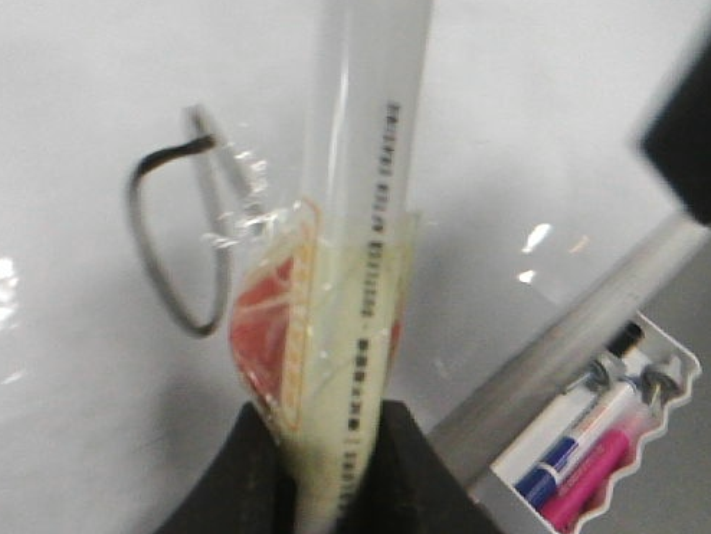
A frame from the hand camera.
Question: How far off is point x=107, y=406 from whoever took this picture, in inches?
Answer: Approximately 5.7 inches.

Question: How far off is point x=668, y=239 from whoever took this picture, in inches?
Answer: Approximately 12.9 inches.

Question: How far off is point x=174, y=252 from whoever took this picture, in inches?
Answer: Approximately 6.2 inches.

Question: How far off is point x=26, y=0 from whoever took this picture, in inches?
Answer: Approximately 5.5 inches.

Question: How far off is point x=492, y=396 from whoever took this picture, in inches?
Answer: Approximately 9.1 inches.

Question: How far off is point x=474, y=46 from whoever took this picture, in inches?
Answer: Approximately 9.5 inches.

